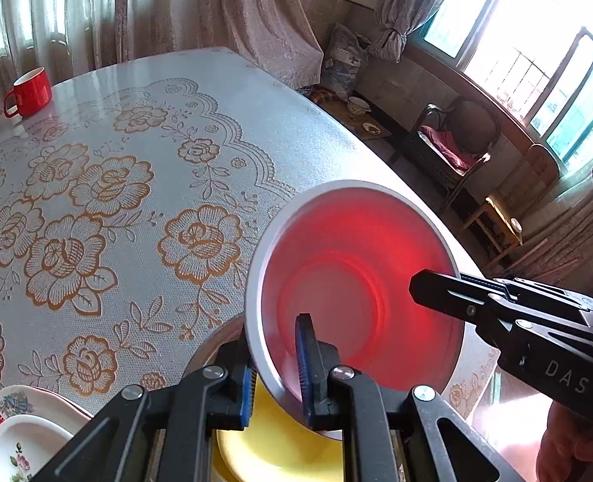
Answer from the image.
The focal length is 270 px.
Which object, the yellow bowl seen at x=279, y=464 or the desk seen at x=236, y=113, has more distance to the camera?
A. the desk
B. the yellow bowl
A
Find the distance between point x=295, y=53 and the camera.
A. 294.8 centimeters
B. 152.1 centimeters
B
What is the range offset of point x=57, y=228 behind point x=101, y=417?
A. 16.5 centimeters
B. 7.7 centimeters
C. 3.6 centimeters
A
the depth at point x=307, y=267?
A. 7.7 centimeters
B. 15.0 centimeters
B
